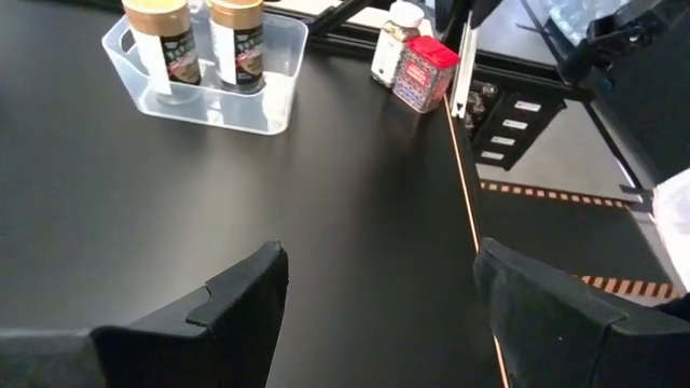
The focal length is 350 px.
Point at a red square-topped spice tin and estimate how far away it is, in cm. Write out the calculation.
Pixel: (429, 60)
Edges: (409, 104), (438, 41)
Size in the image = √((438 − 409)² + (104 − 41)²) = 69 px
Actual size ≈ 9.6 cm
Distance from the camera = focal length × actual size ÷ size in the image = 350 × 9.6 ÷ 69 = 48.7 cm
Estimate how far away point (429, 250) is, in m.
0.375
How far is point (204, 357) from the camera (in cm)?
5.6
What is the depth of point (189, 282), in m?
0.305
